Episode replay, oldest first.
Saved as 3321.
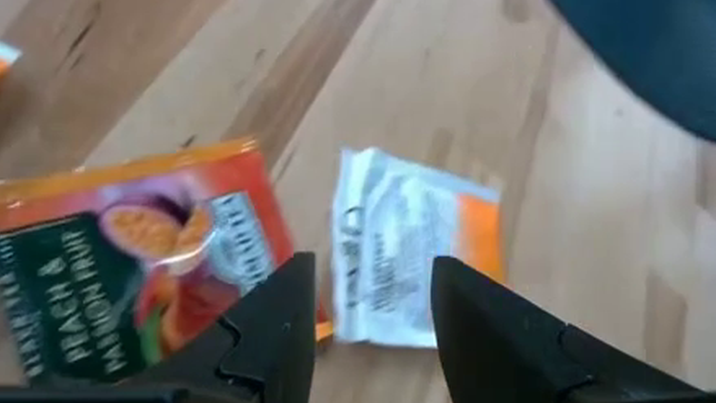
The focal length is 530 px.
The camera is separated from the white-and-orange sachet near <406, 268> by 184 mm.
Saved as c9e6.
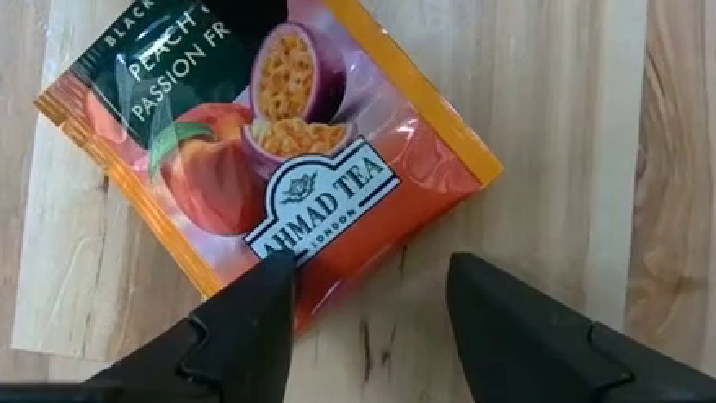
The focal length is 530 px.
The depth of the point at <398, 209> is 95 mm.
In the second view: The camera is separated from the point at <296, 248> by 97 mm.
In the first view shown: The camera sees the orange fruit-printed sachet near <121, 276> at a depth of 133 mm.
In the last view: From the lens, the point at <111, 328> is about 106 mm away.
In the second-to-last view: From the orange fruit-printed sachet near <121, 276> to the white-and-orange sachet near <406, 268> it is 93 mm.
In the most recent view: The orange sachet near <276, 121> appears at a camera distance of 98 mm.
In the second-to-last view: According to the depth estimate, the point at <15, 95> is 135 mm from the camera.
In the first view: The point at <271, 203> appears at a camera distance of 164 mm.
